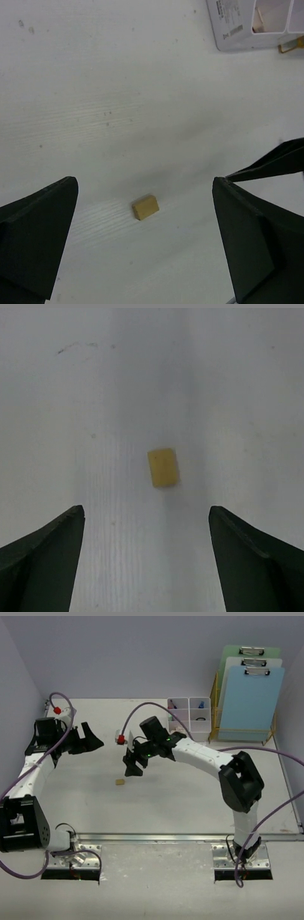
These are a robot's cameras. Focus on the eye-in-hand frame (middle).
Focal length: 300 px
(1) What's the minimum gripper opening that fits around the block at (x=163, y=467), in cm?
Solution: 2.5 cm
(2) How much distance separates the camera from the block at (x=163, y=467), in cm?
Solution: 26.0 cm
